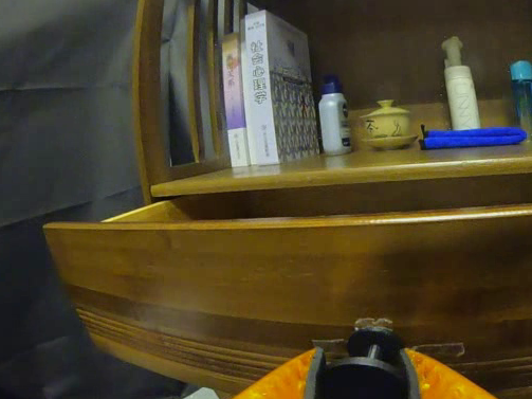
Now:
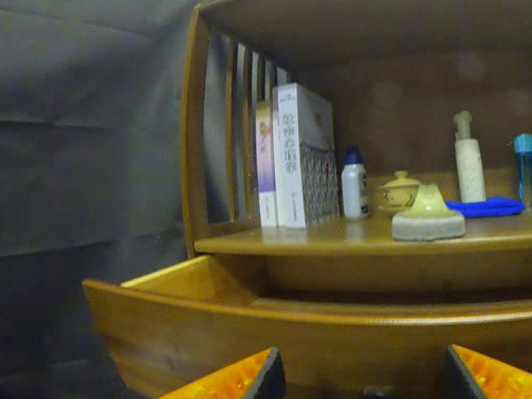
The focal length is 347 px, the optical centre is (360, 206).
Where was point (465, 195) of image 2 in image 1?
[458, 124]
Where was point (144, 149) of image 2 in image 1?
[114, 106]
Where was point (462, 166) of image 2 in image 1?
[453, 94]
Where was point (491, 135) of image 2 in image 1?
[483, 69]
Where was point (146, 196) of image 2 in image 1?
[118, 153]
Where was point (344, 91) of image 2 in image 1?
[320, 24]
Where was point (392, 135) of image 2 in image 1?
[376, 70]
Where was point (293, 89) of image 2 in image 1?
[262, 16]
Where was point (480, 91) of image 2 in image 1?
[470, 22]
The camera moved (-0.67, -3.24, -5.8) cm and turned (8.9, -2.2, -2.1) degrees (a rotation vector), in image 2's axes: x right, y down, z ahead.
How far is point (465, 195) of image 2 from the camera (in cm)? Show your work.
Same point in image 1: (458, 124)
Lens distortion: too large to triangulate
Depth by eye ≈ 57.5 cm
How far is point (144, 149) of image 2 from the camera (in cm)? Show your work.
Same point in image 1: (114, 106)
Lens distortion: too large to triangulate
Depth by eye ≈ 93.3 cm
